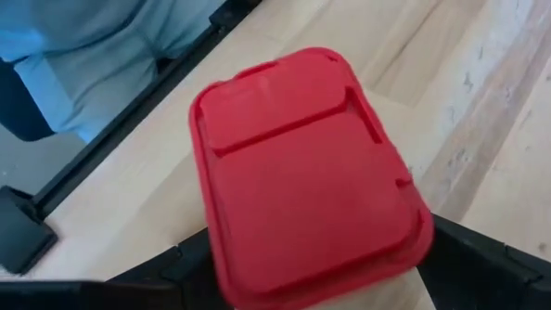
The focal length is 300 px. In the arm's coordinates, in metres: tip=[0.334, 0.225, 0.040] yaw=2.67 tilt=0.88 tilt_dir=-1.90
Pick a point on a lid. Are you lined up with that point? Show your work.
Lid: at (320, 224)
Spot straight below the gripper: (327, 220)
Offset right in the picture ~ 0.001 m
Offset up in the picture ~ -0.016 m
Picture right, in the arm's axes = (cos(yaw), sin(yaw)) = (cos(2.67), sin(2.67)) = (-0.891, 0.454)
Picture up, in the arm's axes = (-sin(yaw), cos(yaw)) = (-0.454, -0.891)
Move = offset right * picture right + offset up * picture up = 0.001 * (-0.891, 0.454) + (-0.016) * (-0.454, -0.891) = (0.006, 0.015) m
Target = tip + move = (0.334, 0.225) + (0.006, 0.015) = (0.340, 0.240) m
Length of the move = sqrt(0.006**2 + 0.015**2) = 0.016 m
Lined up (within 0.02 m)? 0.016 < 0.02, so yes
